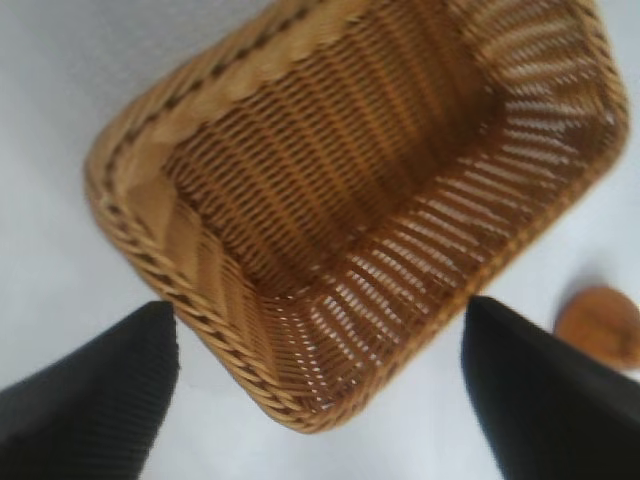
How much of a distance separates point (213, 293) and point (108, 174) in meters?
0.08

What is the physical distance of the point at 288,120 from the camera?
31.8cm

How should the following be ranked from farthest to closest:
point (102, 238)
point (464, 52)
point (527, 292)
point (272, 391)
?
point (527, 292)
point (464, 52)
point (102, 238)
point (272, 391)

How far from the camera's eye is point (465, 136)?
1.214 feet

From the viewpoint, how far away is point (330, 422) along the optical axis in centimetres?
26.4

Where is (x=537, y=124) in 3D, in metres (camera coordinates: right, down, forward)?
(0.147, -0.071, 0.361)

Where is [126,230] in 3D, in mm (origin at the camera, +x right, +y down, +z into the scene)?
(-80, 2, 208)

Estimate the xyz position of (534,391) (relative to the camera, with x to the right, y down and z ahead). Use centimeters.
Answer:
(3.6, 2.8, 8.9)

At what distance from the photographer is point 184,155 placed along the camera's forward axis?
0.30m

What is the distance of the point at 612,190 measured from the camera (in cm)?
48.1

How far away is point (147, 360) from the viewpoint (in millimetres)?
104

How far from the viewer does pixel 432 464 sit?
461 millimetres

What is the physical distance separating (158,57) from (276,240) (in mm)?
128

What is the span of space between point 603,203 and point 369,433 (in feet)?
0.97

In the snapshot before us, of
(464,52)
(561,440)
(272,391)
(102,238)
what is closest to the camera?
(561,440)

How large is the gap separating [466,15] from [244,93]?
0.16 m

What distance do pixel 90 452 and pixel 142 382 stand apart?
22 mm

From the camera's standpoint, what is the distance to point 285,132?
1.045ft

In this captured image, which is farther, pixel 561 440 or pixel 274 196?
pixel 274 196

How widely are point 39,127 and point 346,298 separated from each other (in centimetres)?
20.0

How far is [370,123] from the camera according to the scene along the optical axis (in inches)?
13.26

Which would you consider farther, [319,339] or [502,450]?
[319,339]

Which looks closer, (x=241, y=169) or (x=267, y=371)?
(x=267, y=371)
